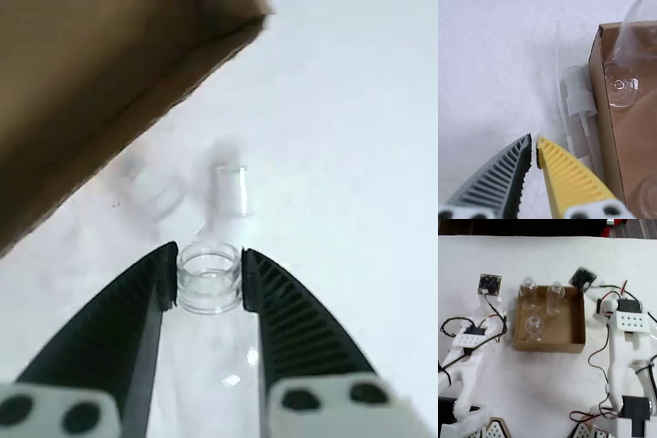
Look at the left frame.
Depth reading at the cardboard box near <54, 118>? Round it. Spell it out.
Eighteen centimetres.
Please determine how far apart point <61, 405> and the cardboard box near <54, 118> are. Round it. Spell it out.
Thirteen centimetres.
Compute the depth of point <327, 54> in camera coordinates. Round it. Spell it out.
Twenty-two centimetres.
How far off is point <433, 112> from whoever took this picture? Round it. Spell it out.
Twenty-six centimetres.
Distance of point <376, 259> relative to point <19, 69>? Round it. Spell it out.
Twenty-two centimetres.
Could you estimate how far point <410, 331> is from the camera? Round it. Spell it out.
Twenty-nine centimetres.
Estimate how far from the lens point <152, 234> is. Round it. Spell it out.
Twenty centimetres.
